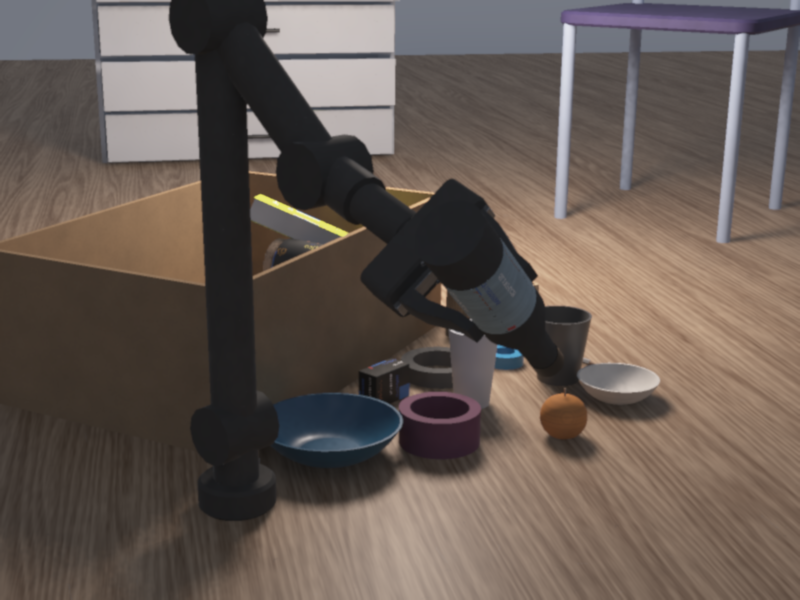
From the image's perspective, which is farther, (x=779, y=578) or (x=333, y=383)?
(x=333, y=383)

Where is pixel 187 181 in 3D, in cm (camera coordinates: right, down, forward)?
(-54.9, -30.6, 302.8)

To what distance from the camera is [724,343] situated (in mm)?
1871

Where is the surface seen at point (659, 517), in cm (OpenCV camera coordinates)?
(29.1, 24.4, 131.3)

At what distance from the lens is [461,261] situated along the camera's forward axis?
0.90m

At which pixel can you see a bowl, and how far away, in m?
(334, 428), 1.517 m

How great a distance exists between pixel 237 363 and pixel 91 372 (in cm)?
34.1

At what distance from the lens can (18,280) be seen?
153.0 centimetres

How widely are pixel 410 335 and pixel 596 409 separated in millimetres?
364

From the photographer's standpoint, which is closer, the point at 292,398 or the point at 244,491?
the point at 244,491

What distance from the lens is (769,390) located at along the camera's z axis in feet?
5.51

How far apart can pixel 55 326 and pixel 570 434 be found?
67.9 centimetres

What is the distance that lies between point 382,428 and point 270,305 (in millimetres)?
211

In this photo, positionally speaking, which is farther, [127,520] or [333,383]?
[333,383]

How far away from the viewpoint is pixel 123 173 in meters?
3.12

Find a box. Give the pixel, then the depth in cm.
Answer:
(385, 381), 160.1 cm

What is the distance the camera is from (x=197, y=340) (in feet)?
4.66

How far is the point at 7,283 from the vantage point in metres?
1.54

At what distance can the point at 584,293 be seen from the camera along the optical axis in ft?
6.96
